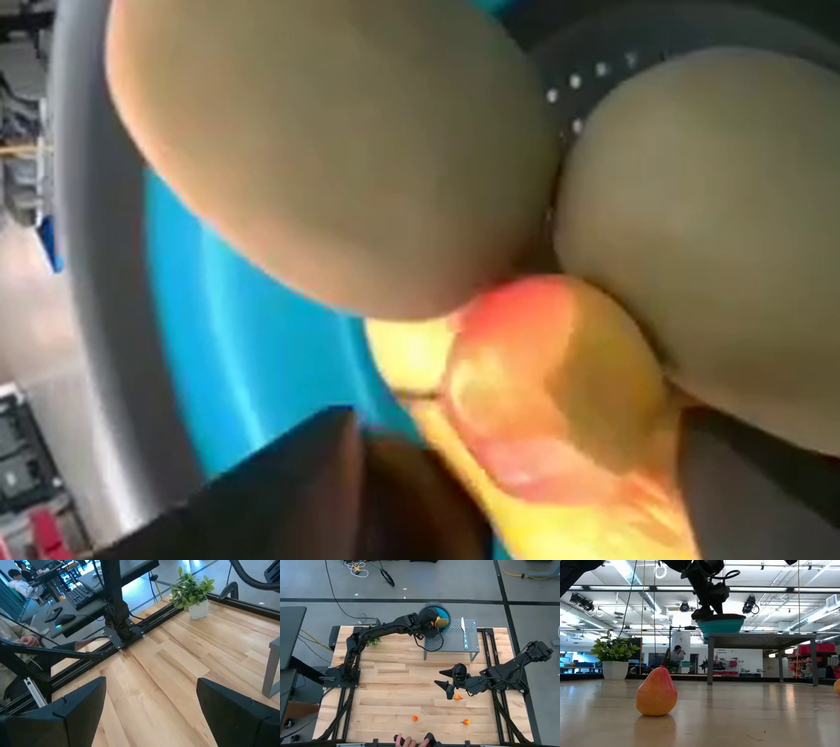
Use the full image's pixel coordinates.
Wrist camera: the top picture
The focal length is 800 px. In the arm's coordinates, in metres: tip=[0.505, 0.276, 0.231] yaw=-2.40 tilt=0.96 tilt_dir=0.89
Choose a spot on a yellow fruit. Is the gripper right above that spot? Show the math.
Yellow fruit: at (581, 463)
Going straight down, the gripper lands at: (525, 449)
Error right in the picture ≈ 0.008 m
Error up in the picture ≈ 0.001 m
Picture right, in the arm's axes = (cos(yaw), sin(yaw)) = (cos(-2.40), sin(-2.40)) = (-0.737, -0.675)
Picture up, in the arm's axes = (-sin(yaw), cos(yaw)) = (0.675, -0.737)
Move = error right · picture right + error up · picture up = 0.008 · (-0.737, -0.675) + 0.001 · (0.675, -0.737) = (-0.005, -0.006) m
New position = tip + move = (0.505, 0.276) + (-0.005, -0.006) = (0.500, 0.270) m
Distance to move = √((-0.005)² + (-0.006)²) = 0.008 m
Lined up (within 0.02 m)? 0.008 < 0.02, so yes
